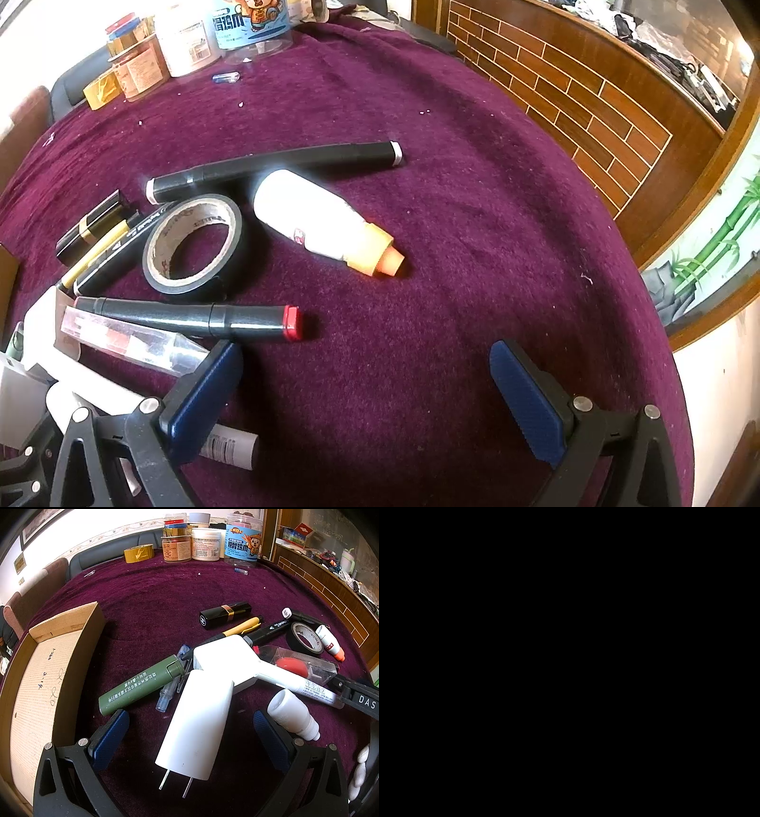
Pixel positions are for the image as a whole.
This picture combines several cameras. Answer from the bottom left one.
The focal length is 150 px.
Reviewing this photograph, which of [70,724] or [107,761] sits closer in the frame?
[107,761]

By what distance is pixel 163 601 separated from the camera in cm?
19.8

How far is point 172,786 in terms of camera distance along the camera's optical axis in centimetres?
7.9

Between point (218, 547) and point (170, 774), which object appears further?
point (218, 547)

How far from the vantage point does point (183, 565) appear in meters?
0.296

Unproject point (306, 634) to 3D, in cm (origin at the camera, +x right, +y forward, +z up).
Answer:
(16.7, 15.7, 5.1)

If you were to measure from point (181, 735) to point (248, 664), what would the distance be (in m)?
0.077

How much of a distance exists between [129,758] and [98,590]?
34.0 centimetres

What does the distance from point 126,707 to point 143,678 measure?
3.2 cm

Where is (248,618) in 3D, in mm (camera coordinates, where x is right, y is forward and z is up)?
(78, 176, 69)

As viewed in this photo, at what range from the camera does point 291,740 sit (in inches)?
2.43

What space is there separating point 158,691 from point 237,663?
0.224ft

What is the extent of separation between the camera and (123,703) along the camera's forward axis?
104 millimetres

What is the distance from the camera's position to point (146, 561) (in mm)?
345

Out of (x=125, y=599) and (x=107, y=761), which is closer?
(x=107, y=761)

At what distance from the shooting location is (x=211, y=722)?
0.066 meters

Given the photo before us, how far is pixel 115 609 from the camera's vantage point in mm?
194
